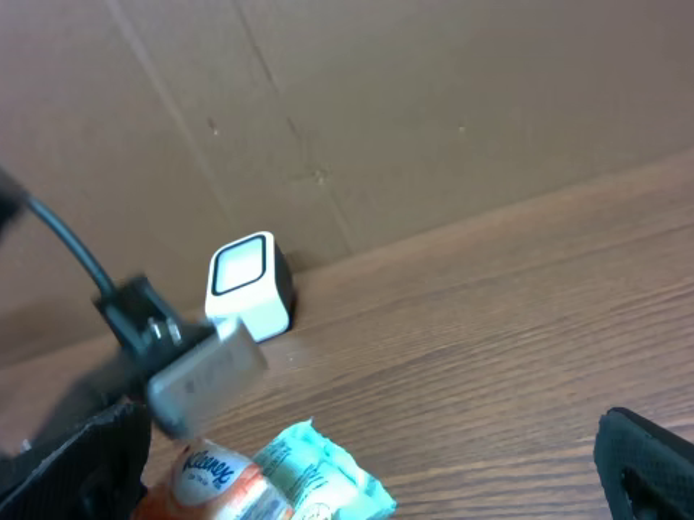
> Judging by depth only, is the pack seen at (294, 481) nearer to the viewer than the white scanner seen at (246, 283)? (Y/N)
Y
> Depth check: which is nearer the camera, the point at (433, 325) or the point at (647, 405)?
the point at (647, 405)
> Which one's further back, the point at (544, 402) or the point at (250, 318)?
the point at (250, 318)
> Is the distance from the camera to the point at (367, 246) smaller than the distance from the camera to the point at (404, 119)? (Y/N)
N
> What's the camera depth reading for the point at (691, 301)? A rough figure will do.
327 mm
